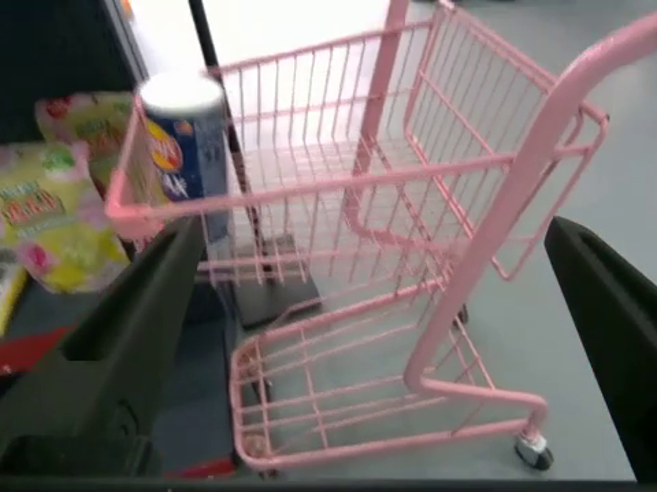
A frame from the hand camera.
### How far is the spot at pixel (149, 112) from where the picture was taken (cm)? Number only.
37.0

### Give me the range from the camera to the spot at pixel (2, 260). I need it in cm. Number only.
65.2

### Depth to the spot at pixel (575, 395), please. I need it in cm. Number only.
108.3

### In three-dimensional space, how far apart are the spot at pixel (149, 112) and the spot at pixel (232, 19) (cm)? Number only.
268.3

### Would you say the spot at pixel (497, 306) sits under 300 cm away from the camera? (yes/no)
Yes.

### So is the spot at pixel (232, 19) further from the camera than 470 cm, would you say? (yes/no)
No.

